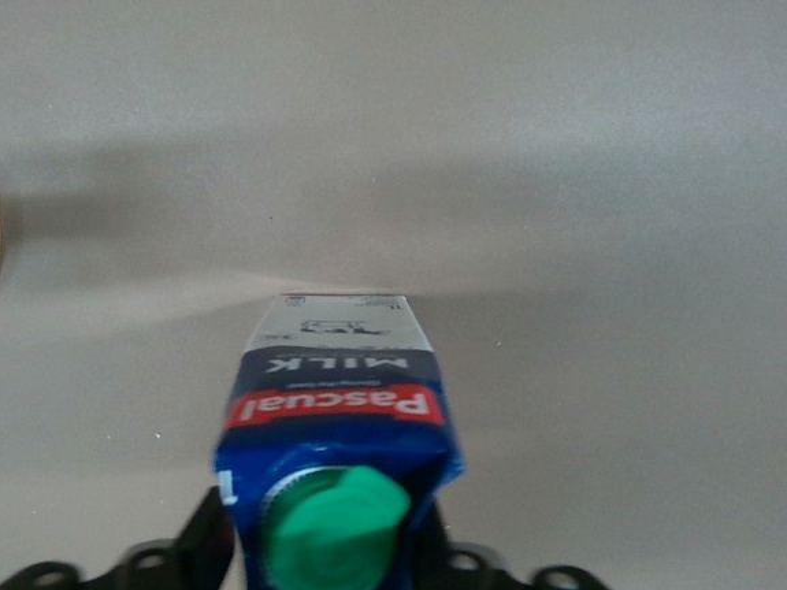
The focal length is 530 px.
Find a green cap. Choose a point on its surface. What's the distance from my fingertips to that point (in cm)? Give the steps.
Where the fingertips would meet: pixel (320, 535), depth: about 16.4 cm
Green cap: pixel (331, 523), depth: about 12.1 cm
Forward = object depth - fingertip depth = 12.1 - 16.4 = -4.3 cm
Right of the fingertips: about 0.5 cm
Down from the fingertips: about -1.9 cm
Total distance = sqrt(forward^2 + right^2 + down^2) = sqrt((-4.3)^2 + 0.5^2 + (-1.9)^2) = 4.7 cm
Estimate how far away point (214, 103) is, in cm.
27.6
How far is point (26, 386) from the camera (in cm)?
31.2
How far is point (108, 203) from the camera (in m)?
0.286
